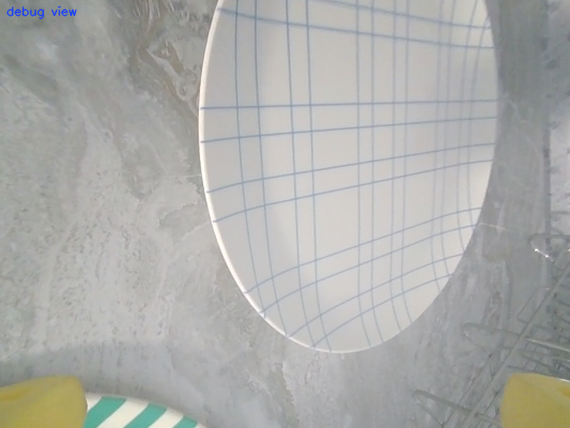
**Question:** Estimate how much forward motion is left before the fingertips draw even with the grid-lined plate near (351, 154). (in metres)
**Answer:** 0.168

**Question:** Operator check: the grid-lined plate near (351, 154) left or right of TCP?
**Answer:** right

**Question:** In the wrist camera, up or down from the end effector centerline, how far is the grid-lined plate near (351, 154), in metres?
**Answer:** up 0.013

